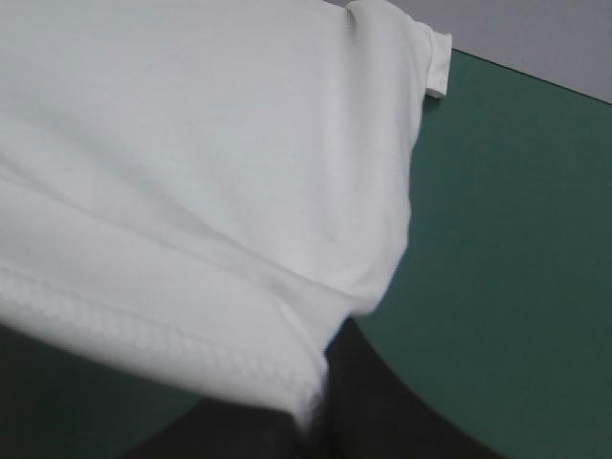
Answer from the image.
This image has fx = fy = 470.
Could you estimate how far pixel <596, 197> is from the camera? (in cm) 40.1 centimetres
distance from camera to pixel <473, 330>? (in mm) 349 millimetres
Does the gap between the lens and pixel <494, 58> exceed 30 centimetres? Yes
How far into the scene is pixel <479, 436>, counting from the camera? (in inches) 12.6 inches
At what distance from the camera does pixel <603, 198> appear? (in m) 0.401 metres
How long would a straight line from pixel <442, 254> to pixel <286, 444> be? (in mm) 325 millimetres
